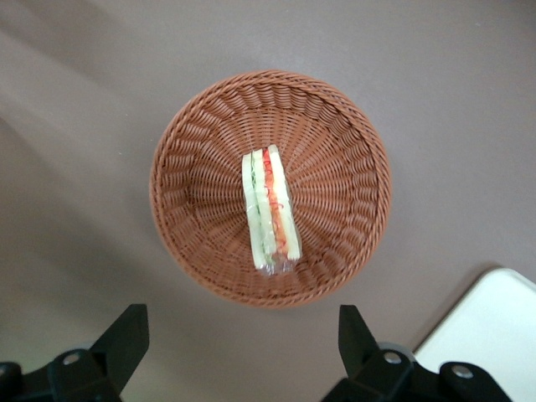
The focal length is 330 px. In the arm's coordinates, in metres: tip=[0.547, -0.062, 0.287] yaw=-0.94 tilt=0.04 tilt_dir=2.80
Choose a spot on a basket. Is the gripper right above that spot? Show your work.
Basket: pixel (201, 151)
Spot straight below the gripper: (264, 220)
Offset right in the image: about -0.087 m
Offset up in the image: about 0.072 m
Image right, in the arm's axes = (cos(yaw), sin(yaw)) = (cos(-0.94), sin(-0.94)) = (0.590, -0.808)
Image up, in the arm's axes = (-sin(yaw), cos(yaw)) = (0.808, 0.590)
Move = offset right * image right + offset up * image up = -0.087 * (0.590, -0.808) + 0.072 * (0.808, 0.590) = (0.007, 0.113) m
Goal = tip + move = (0.547, -0.062) + (0.007, 0.113) = (0.554, 0.051) m
Distance to move = sqrt(0.007^2 + 0.113^2) = 0.113 m
Lined up (within 0.02 m)? 0.113 >= 0.02, so no
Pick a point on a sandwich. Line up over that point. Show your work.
Sandwich: pixel (270, 213)
Spot straight below the gripper: (264, 220)
Offset right in the image: about 0.006 m
Offset up in the image: about 0.006 m
Image right, in the arm's axes = (cos(yaw), sin(yaw)) = (cos(-0.94), sin(-0.94)) = (0.590, -0.808)
Image up, in the arm's axes = (-sin(yaw), cos(yaw)) = (0.808, 0.590)
Move = offset right * image right + offset up * image up = 0.006 * (0.590, -0.808) + 0.006 * (0.808, 0.590) = (0.008, -0.001) m
Goal = tip + move = (0.547, -0.062) + (0.008, -0.001) = (0.555, -0.063) m
Distance to move = sqrt(0.008^2 + (-0.001)^2) = 0.008 m
Lined up before moving (within 0.02 m)? 0.008 < 0.02, so yes
